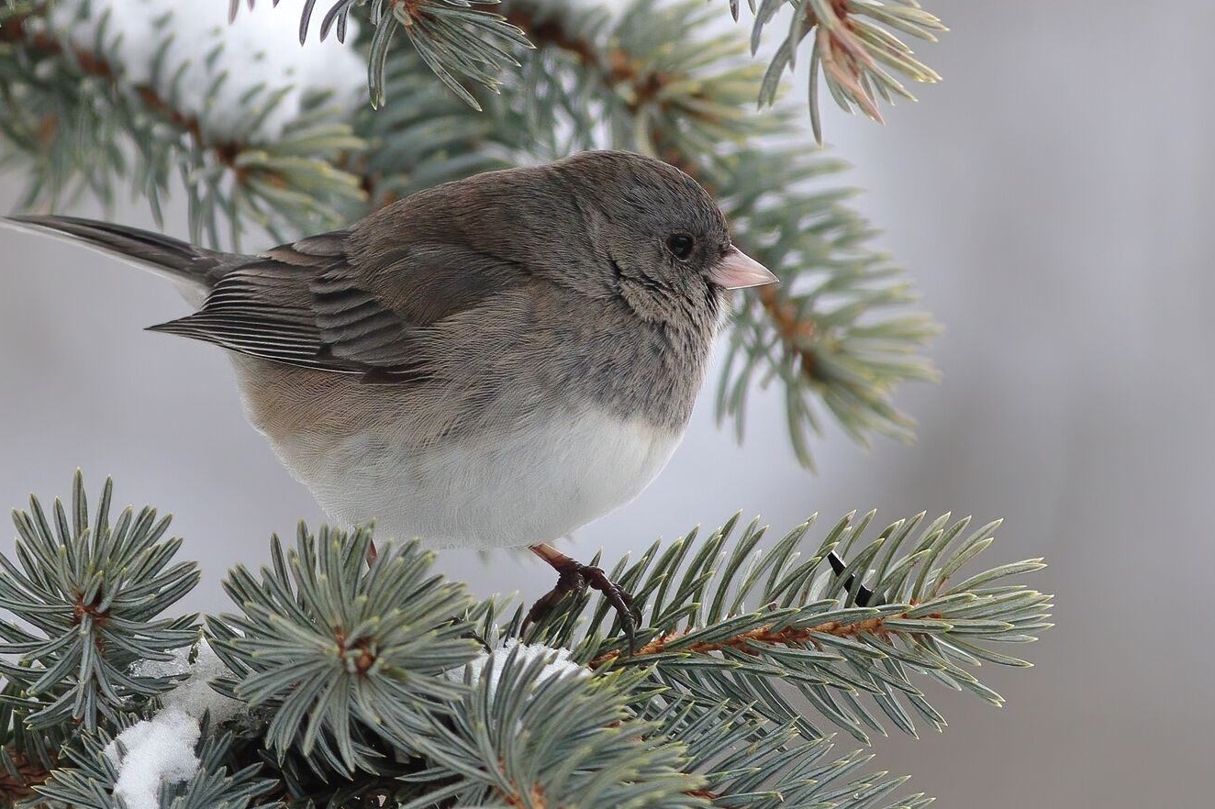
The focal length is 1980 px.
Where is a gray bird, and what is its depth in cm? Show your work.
Location: (474, 349)
Opposite edges: (17, 222), (772, 277)
Span in the image = sqrt((772 - 17)^2 + (277 - 222)^2) = 757 px
Actual span: about 14.9 cm
Depth = focal length * actual span / span in the image = 1980 * 14.9 / 757 = 39.0 cm
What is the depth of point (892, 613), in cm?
28.4
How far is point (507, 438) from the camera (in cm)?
36.4
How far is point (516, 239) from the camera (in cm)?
40.0
